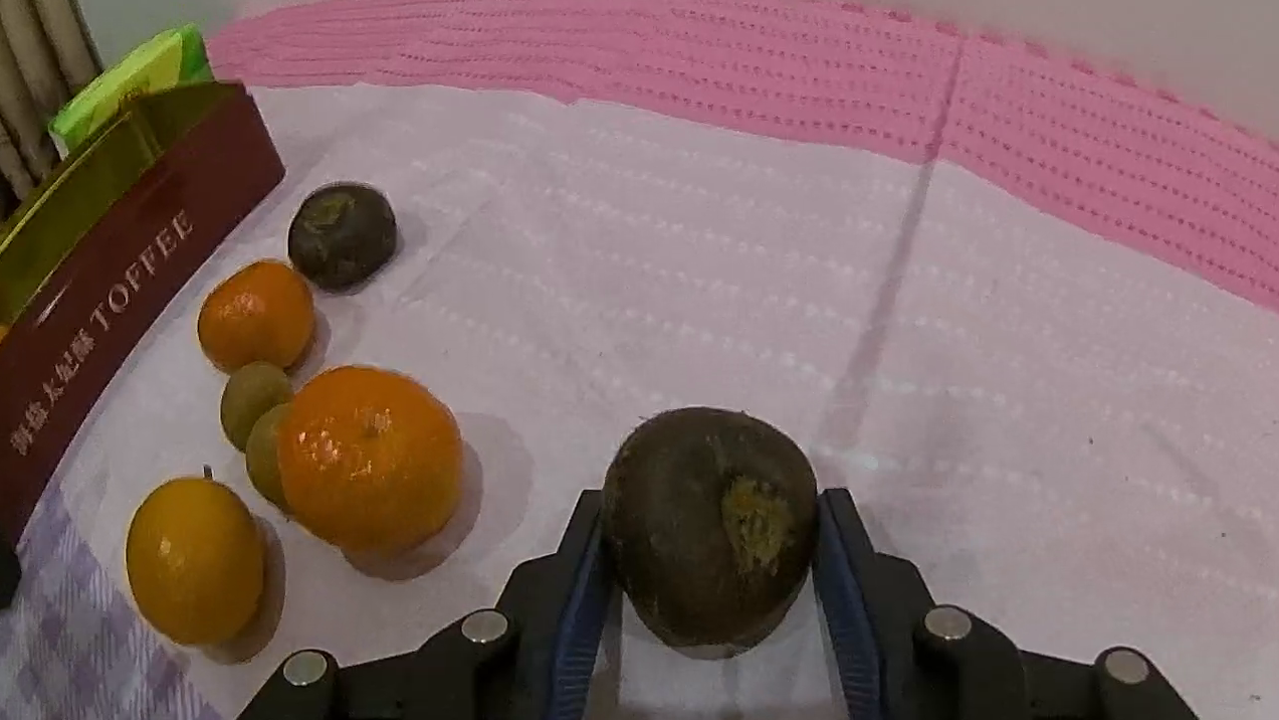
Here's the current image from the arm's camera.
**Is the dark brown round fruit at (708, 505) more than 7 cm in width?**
no

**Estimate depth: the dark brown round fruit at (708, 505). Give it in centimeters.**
10.0 cm

